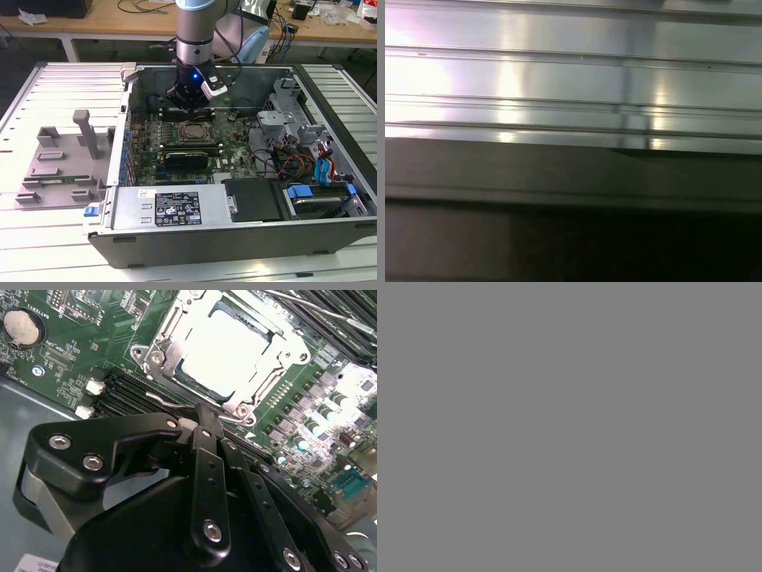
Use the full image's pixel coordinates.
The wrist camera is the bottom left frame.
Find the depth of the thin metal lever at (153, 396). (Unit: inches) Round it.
7 in.
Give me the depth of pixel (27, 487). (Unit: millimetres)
73 mm.
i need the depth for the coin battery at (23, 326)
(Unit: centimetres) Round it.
14 cm.
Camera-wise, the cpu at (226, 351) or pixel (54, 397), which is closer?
The cpu at (226, 351).
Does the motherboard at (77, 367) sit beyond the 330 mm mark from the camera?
No.
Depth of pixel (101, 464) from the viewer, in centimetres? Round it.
7 cm.
